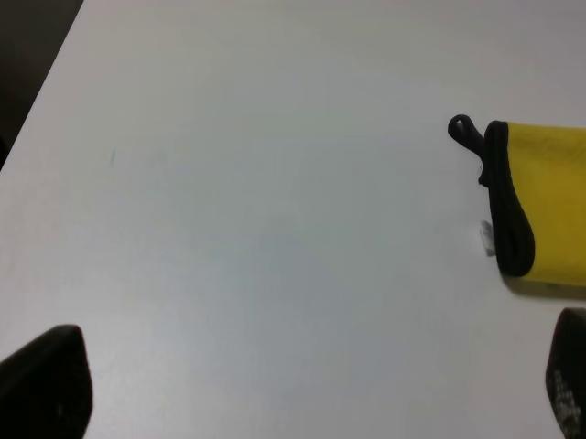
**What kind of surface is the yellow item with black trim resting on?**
A plain whitish tabletop

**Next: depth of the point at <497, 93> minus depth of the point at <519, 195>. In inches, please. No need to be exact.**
by 3 inches

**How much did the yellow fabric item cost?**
The photo can't tell that

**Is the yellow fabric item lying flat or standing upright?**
Lying flat

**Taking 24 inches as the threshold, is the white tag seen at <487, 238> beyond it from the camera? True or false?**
False

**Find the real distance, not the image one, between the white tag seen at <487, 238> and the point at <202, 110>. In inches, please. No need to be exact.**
Close to 10 inches.

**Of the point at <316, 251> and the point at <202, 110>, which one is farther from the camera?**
The point at <202, 110> is further.

